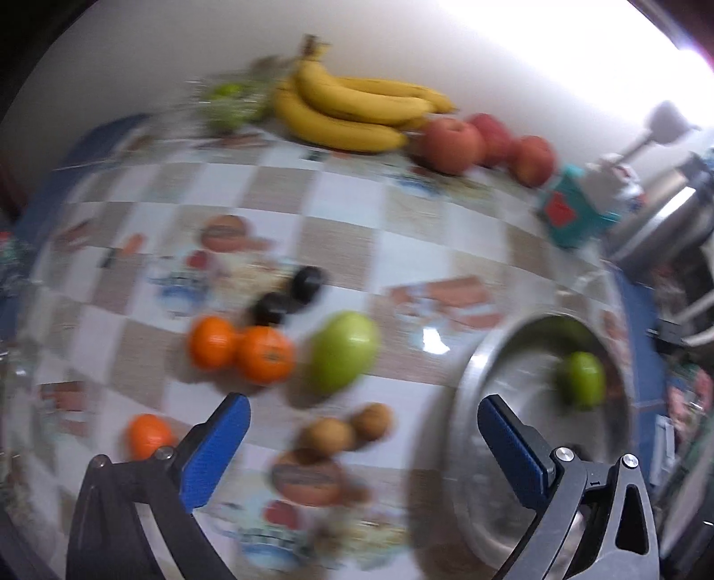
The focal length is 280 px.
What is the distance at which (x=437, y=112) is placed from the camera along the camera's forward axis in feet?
0.844

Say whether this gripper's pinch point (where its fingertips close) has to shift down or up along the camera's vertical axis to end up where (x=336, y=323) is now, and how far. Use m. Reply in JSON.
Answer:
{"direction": "up", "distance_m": 0.029}

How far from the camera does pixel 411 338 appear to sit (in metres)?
0.196

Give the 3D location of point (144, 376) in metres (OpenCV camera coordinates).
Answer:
(-0.161, 0.046, 0.153)

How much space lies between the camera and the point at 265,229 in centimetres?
21.2

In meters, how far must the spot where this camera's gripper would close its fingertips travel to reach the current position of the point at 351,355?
0.025

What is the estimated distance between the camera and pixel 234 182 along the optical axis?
0.227 meters

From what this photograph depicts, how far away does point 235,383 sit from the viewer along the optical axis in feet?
0.542

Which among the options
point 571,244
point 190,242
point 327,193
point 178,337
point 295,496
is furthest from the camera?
point 571,244

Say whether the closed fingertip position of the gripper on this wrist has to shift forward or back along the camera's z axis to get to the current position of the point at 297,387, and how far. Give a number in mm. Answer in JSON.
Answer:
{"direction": "forward", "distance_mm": 41}

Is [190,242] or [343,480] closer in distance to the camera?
[343,480]

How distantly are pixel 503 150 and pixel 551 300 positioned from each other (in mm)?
199

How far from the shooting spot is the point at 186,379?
160 mm

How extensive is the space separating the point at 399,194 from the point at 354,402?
0.193m

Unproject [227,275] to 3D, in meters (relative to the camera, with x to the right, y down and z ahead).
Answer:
(-0.104, -0.030, 0.193)

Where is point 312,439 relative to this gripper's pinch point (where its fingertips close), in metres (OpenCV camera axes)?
(-0.028, 0.037, 0.014)

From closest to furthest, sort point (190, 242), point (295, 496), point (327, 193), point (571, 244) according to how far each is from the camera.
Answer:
point (295, 496) → point (190, 242) → point (327, 193) → point (571, 244)

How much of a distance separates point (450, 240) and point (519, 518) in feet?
0.835

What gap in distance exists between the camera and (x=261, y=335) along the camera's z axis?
150mm

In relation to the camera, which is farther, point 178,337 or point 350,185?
point 350,185

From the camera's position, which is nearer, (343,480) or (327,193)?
(343,480)

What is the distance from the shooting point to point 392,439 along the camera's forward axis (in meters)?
0.167

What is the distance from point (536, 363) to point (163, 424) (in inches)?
11.28

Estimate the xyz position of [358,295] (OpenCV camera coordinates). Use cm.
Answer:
(-0.3, -1.4, 20.2)

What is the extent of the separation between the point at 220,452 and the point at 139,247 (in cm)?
22.3

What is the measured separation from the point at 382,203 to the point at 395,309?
4.15 inches

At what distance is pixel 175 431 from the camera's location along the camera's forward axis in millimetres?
144
